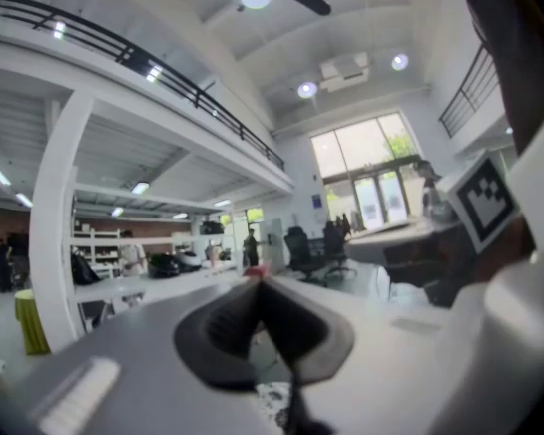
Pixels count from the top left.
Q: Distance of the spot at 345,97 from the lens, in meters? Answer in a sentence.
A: In this image, the depth of the spot at 345,97 is roughly 3.44 m.
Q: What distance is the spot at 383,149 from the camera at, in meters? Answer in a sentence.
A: Looking through the camera, the spot at 383,149 is about 3.71 m away.
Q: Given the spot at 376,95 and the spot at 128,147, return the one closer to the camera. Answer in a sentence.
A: Of the two, the spot at 376,95 and the spot at 128,147, the one nearest the camera is the spot at 128,147.
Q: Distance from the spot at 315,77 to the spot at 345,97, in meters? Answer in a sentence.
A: The direct distance between the spot at 345,97 and the spot at 315,77 works out to 1.06 m.
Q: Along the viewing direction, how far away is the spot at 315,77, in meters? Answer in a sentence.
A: Looking through the camera, the spot at 315,77 is about 3.22 m away.
